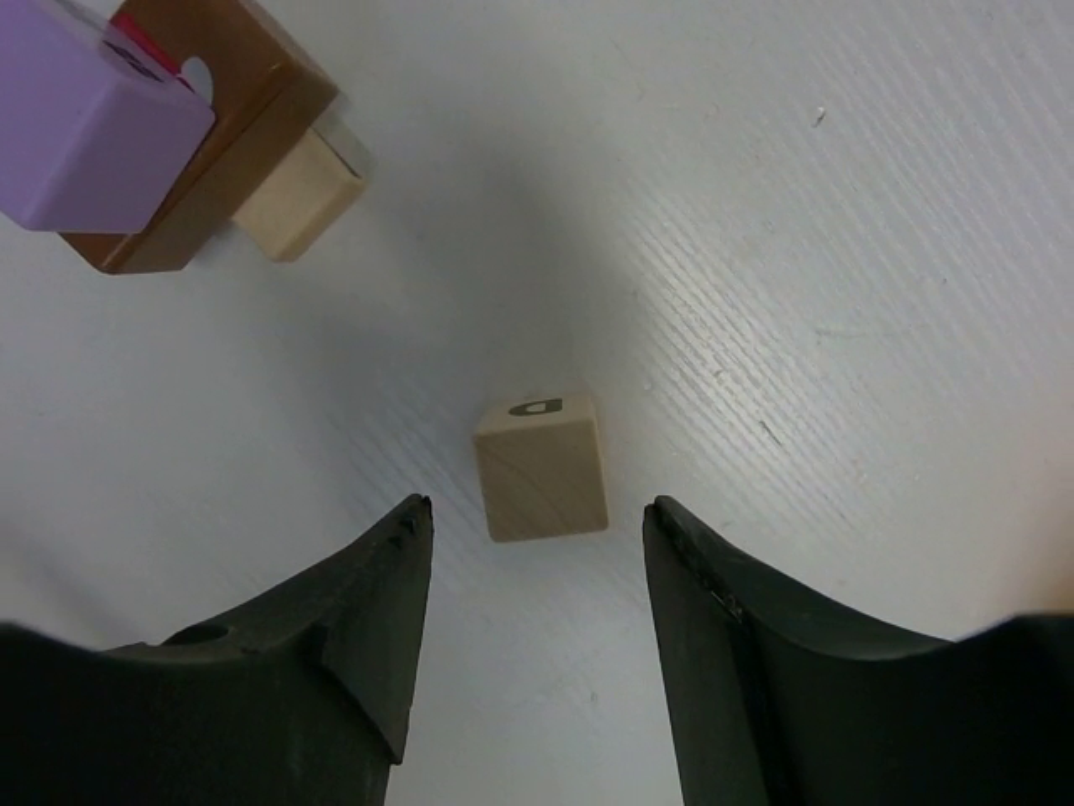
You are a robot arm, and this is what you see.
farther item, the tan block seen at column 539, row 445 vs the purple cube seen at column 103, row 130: tan block
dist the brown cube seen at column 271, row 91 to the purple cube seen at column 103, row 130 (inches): 1.4
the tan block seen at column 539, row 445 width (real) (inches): 1.2
